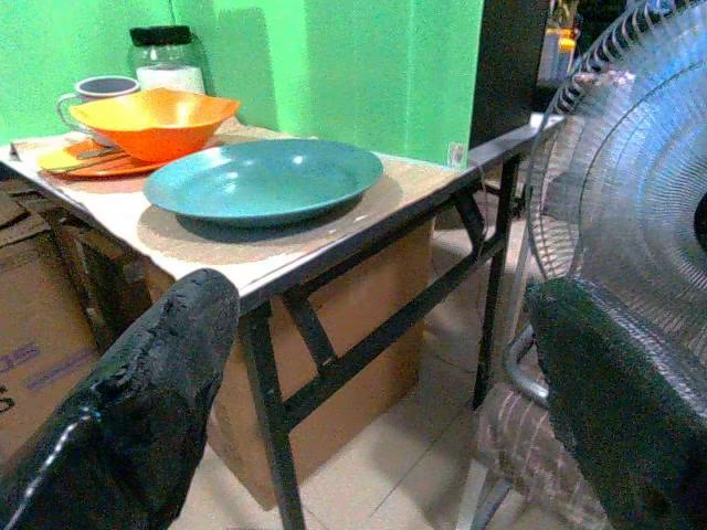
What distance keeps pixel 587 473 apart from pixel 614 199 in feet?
1.419

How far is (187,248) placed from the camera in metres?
0.355

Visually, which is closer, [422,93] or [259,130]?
[422,93]

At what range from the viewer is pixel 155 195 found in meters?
0.401

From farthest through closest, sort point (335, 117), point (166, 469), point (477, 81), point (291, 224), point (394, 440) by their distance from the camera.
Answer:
point (394, 440) > point (335, 117) > point (477, 81) > point (291, 224) > point (166, 469)

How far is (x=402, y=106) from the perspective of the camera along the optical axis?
0.531 meters

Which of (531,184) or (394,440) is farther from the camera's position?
(394,440)

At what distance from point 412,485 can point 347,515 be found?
138 millimetres

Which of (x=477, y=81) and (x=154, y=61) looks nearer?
(x=477, y=81)

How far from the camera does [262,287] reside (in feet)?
1.044

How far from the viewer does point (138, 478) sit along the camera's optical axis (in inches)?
2.45

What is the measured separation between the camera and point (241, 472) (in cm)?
84.9

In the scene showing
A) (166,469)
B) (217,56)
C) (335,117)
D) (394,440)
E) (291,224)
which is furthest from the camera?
(394,440)

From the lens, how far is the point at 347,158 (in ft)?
1.562

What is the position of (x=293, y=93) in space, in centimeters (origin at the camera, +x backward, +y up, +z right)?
(-64.8, 24.2, -8.7)

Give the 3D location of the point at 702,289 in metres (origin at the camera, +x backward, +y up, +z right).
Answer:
(-0.416, -0.028, 0.326)

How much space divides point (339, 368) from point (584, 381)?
1.549 ft

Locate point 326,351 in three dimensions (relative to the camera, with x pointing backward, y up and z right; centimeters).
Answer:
(-51.7, -10.6, -3.1)

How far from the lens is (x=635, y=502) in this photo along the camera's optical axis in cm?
6.6

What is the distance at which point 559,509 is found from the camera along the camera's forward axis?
52.8 centimetres

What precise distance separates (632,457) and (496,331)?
0.945 metres

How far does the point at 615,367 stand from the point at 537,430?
1.765 feet

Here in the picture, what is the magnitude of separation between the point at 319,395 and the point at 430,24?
1.398ft
